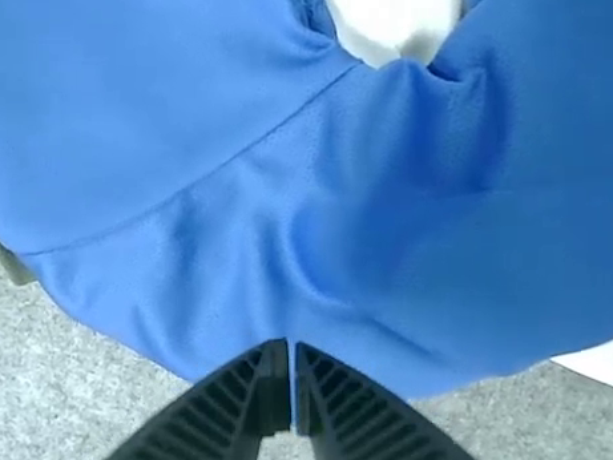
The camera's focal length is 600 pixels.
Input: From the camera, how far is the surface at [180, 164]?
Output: Roughly 16.3cm from the viewpoint.
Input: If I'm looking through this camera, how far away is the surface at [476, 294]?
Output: Maybe 13.3cm.
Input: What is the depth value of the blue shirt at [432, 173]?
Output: Roughly 13.9cm.
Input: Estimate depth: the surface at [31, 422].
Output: I'd say 24.4cm.
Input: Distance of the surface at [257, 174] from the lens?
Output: It's about 16.5cm away.
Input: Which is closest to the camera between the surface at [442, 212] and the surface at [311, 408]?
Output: The surface at [311, 408] is in front.
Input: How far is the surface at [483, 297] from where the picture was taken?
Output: The surface at [483, 297] sits about 13.3cm away.
